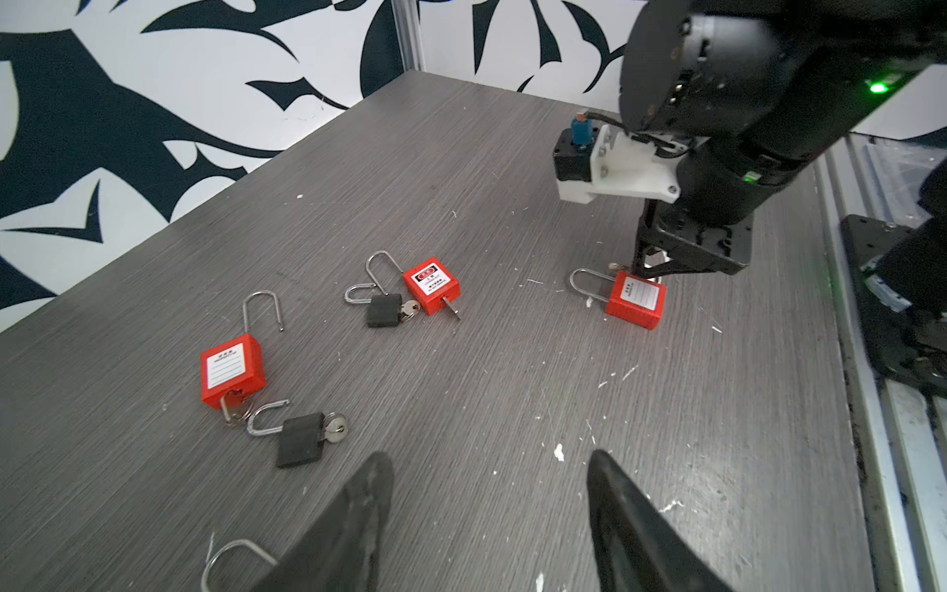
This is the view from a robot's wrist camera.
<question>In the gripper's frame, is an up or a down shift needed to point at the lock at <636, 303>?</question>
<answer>down</answer>
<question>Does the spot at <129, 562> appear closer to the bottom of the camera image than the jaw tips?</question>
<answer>yes</answer>
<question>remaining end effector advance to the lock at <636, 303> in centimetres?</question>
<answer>about 19.9 cm</answer>
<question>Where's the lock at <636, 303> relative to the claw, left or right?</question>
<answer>right</answer>
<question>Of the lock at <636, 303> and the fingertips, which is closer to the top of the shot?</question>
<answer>the lock at <636, 303></answer>
